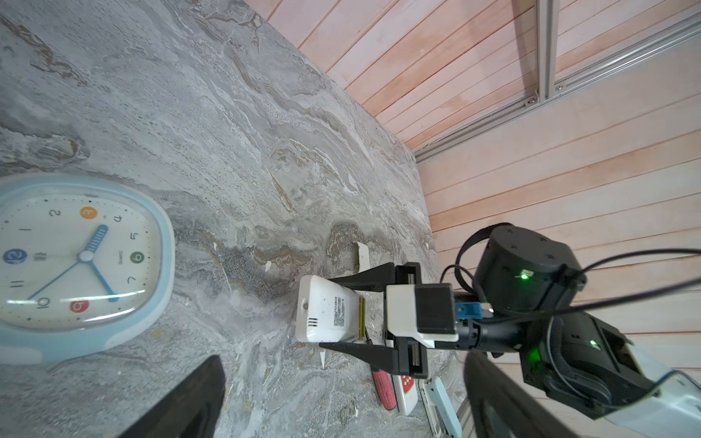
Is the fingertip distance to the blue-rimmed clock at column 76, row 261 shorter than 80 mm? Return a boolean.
false
